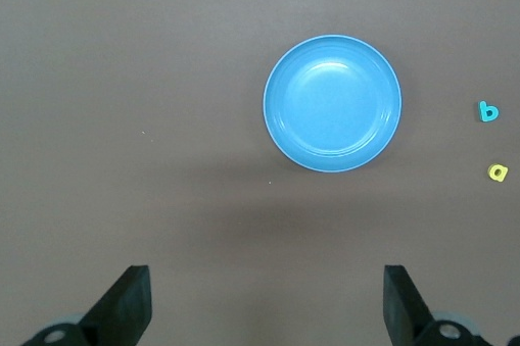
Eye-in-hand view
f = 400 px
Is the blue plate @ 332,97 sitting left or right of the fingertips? Right.
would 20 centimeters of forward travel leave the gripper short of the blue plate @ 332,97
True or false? True.
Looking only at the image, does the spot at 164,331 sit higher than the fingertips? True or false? False.
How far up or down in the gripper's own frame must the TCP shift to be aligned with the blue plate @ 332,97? Up by 6.6 centimeters.
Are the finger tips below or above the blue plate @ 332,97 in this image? Below.
